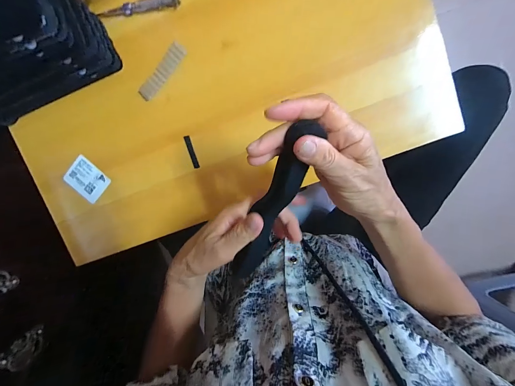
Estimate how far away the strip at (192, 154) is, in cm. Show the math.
Endpoints: (185, 135), (197, 168)
Physical size ≈ 5.0 cm
Apparent size = √((197 - 185)² + (168 - 135)²) = 35 px
Focal length ≈ 270 px
Depth = focal length · physical size / apparent size = 270 · 5.0 / 35 = 38.6 cm
